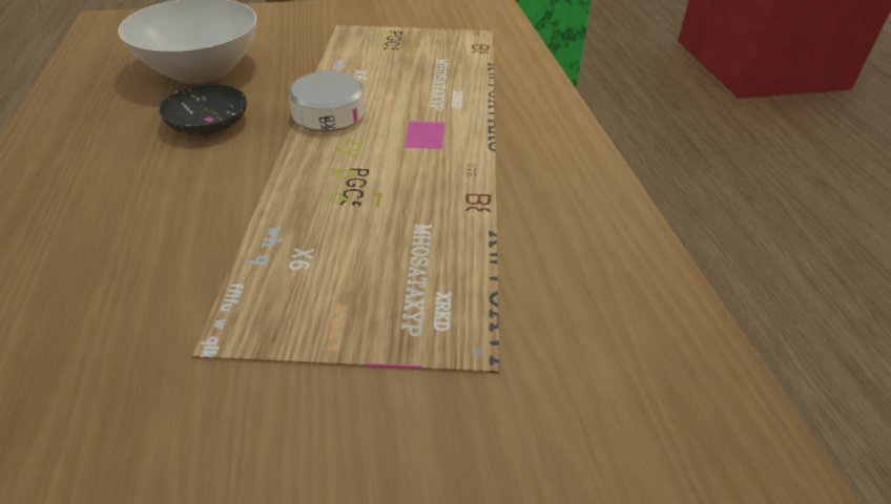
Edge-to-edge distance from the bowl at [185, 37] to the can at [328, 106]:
3.6 inches
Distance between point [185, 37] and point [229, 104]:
6.9 inches
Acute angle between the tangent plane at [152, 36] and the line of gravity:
35 deg
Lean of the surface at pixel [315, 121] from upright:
0 deg
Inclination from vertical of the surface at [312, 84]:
90 deg
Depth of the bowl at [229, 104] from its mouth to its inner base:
0.8 inches
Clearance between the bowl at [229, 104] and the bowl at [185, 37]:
0.9 inches
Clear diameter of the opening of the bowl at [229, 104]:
3.6 inches
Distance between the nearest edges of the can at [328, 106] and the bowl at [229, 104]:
1.9 inches
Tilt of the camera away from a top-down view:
48 deg
